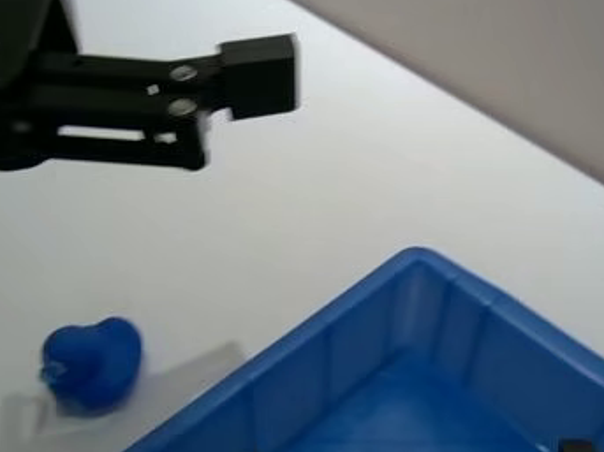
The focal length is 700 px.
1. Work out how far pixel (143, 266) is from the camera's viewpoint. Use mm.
440 millimeters from the camera.
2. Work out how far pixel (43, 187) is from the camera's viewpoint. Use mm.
489 millimeters from the camera.
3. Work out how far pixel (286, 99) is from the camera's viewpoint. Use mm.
175 millimeters from the camera.
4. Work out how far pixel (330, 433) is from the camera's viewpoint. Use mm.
343 millimeters from the camera.
